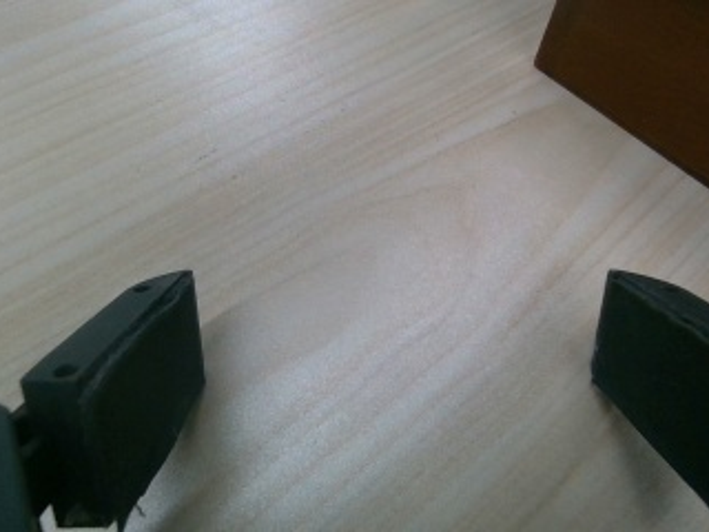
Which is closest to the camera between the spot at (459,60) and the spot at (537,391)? spot at (537,391)
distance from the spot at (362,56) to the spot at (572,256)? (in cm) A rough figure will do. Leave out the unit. 9
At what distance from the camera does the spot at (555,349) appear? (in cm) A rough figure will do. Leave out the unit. 12
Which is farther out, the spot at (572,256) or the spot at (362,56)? spot at (362,56)
